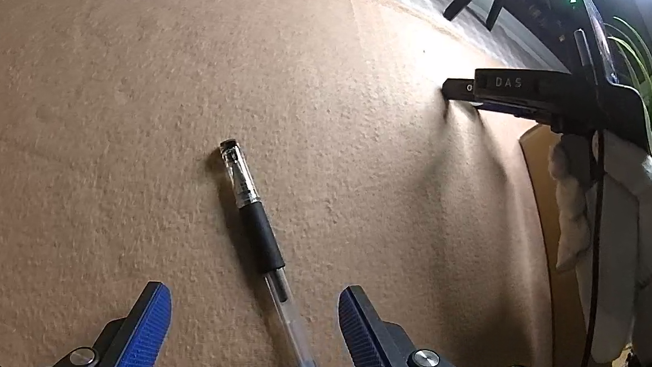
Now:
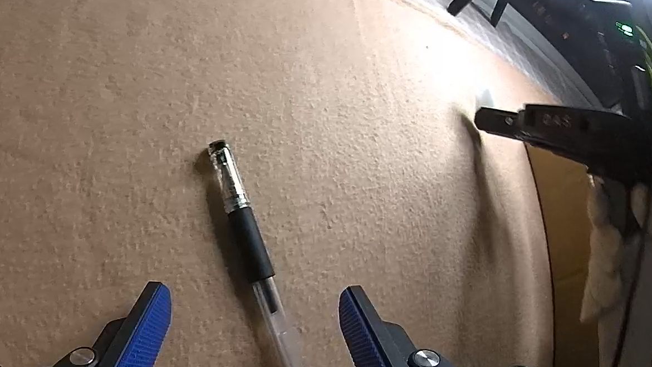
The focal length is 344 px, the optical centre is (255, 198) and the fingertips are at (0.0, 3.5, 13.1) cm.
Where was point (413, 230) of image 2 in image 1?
[414, 225]
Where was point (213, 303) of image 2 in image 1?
[226, 294]
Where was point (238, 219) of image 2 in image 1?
[249, 213]
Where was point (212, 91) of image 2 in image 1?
[221, 93]
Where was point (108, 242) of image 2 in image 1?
[124, 236]
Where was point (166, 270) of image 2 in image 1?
[181, 263]
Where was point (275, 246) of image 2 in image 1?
[283, 239]
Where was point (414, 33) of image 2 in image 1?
[411, 37]
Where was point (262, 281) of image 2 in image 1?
[273, 272]
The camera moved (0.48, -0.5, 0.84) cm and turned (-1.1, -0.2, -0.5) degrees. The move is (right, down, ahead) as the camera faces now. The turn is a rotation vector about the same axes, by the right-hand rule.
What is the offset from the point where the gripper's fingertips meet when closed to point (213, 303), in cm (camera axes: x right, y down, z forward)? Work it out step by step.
In image 1: (226, 294)
Lens distortion: too large to triangulate
Estimated depth ~ 13.4 cm
Right of the camera ~ -1.7 cm
Down from the camera ~ 4.3 cm
From the fingertips = (right, down, depth) - fingertips = (-1.7, 4.3, 13.4) - (0.0, 3.5, 13.1) = (-1.7, 0.8, 0.3) cm
Between the fingers? yes
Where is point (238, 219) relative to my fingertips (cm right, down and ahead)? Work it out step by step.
In image 1: (249, 213)
Lens distortion: small
Corrected for the turn = (249, 213) rotated by (1.1, 0.2, 0.5) degrees = (250, 206)
Shift in y = 206 - 219 = -13 px
Pixels from centre = 206 - 198 = 8 px
Depth = (focal length * move down - pixels from centre * move ahead) / shift = (344 * (-0.5) - 8 * 0.84) / (-13) = (-172 - 6.72) / (-13) = -178.72 / (-13) = 13.7 cm
Right of the camera = (x - centre x) * depth / focal length = (238 - 255) * 13.7 / 344 = -0.7 cm
Down from the camera = (y - centre y) * depth / focal length = (219 - 198) * 13.7 / 344 = 0.8 cm
From the fingertips = (right, down, depth) - fingertips = (-0.7, 0.8, 13.7) - (0.0, 3.5, 13.1) = (-0.7, -2.7, 0.6) cm
Between the fingers? no
